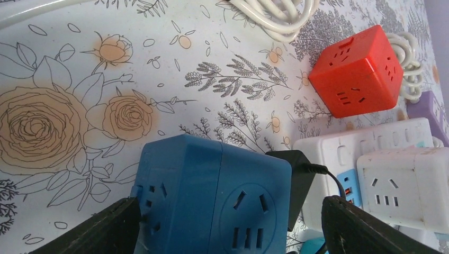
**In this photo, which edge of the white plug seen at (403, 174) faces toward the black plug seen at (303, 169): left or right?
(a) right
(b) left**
b

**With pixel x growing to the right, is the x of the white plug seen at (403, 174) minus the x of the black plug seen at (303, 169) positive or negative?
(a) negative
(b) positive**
b

